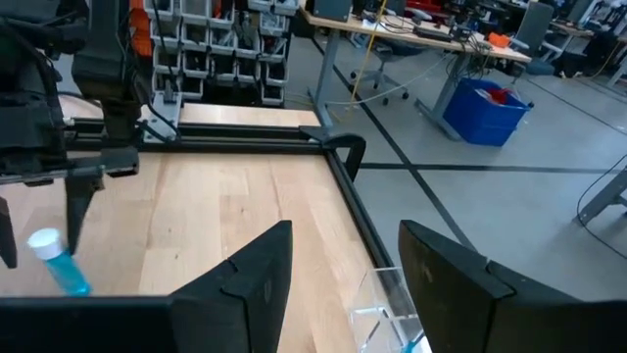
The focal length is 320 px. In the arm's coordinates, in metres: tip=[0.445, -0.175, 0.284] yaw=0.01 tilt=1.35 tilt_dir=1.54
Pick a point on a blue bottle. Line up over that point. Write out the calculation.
Blue bottle: pixel (44, 240)
Spot straight below the gripper: below the image
Error right in the image ≈ -0.227 m
Error up in the image ≈ 0.125 m
Image right, in the arm's axes = (cos(yaw), sin(yaw)) = (cos(0.01), sin(0.01)) = (1.000, 0.010)
Image up, in the arm's axes = (-sin(yaw), cos(yaw)) = (-0.010, 1.000)
Move = error right × image right + error up × image up = -0.227 × (1.000, 0.010) + 0.125 × (-0.010, 1.000) = (-0.228, 0.123) m
Target = tip + move = (0.445, -0.175) + (-0.228, 0.123) = (0.217, -0.052) m
Length of the move = √((-0.228)² + 0.123²) = 0.259 m
Lined up before moving (within 0.02 m)? 0.259 ≥ 0.02, so no
